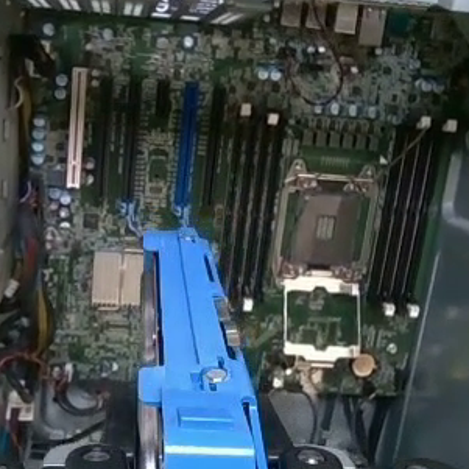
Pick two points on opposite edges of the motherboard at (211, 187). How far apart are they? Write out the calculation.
Real size ≈ 31.0 cm
Opposite edges: (37, 176), (435, 203)
Apparent size = √((435 − 37)² + (203 − 176)²) = 399 px
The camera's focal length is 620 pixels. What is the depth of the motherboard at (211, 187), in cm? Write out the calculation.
Depth = focal length × real size / apparent size = 620 × 31.0 / 399 = 48.2 cm
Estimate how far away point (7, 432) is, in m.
0.444
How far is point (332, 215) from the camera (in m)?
0.480
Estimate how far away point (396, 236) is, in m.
0.487
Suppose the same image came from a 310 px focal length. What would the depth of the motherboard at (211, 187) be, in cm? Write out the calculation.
Depth = focal length × real size / apparent size = 310 × 31.0 / 399 = 24.1 cm
